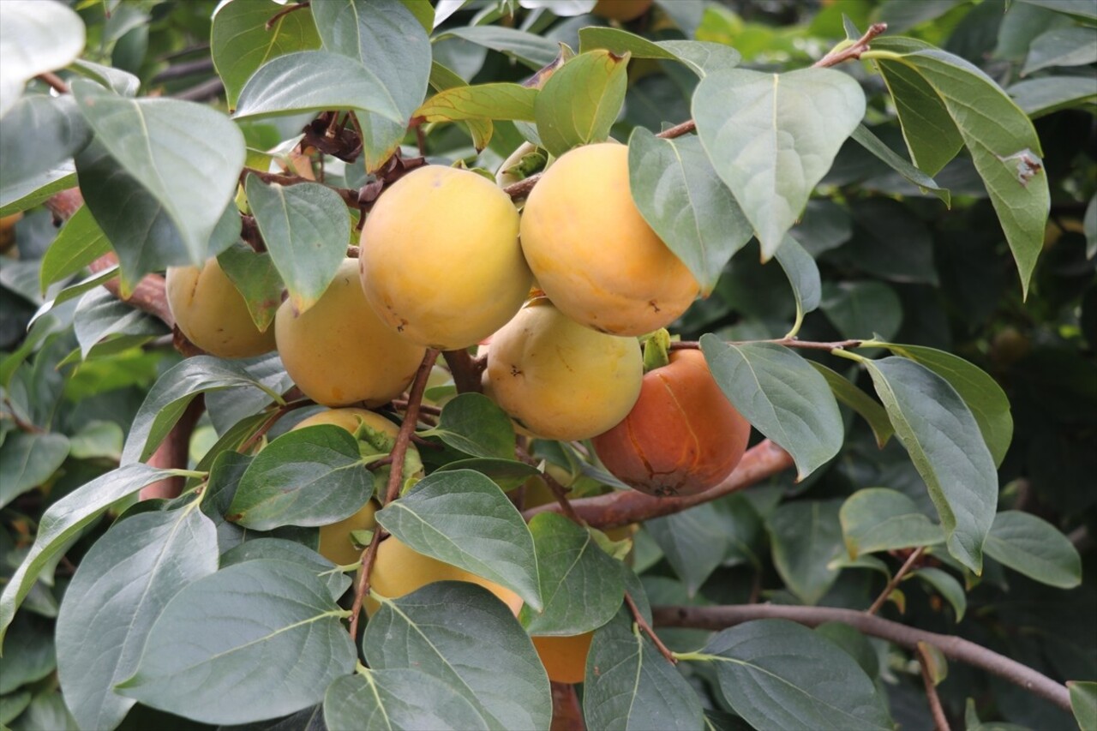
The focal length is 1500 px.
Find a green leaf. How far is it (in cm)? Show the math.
Location: (992, 145)
Edge pixels: (935, 48), (1042, 246)
Apparent size = √((1042 − 935)² + (246 − 48)²) = 225 px
Real size ≈ 8.3 cm
Depth = focal length × real size ÷ apparent size = 1500 × 8.3 ÷ 225 = 55.3 cm
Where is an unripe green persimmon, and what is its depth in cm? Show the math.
Location: (600, 246)
Edge pixels: (552, 164), (653, 329)
Apparent size = √((653 − 552)² + (329 − 164)²) = 193 px
Real size ≈ 6.8 cm
Depth = focal length × real size ÷ apparent size = 1500 × 6.8 ÷ 193 = 52.8 cm
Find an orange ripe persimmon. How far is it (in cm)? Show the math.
Location: (676, 431)
Edge pixels: (626, 483), (719, 386)
Apparent size = √((719 − 626)² + (483 − 386)²) = 134 px
Real size ≈ 5.9 cm
Depth = focal length × real size ÷ apparent size = 1500 × 5.9 ÷ 134 = 66.0 cm
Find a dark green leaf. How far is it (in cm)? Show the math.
Location: (249, 639)
Edge pixels: (116, 687), (345, 613)
Apparent size = √((345 − 116)² + (687 − 613)²) = 241 px
Real size ≈ 8.2 cm
Depth = focal length × real size ÷ apparent size = 1500 × 8.2 ÷ 241 = 51.0 cm
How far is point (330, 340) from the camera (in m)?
0.61
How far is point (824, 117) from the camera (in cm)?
50.1
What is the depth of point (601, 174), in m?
0.53
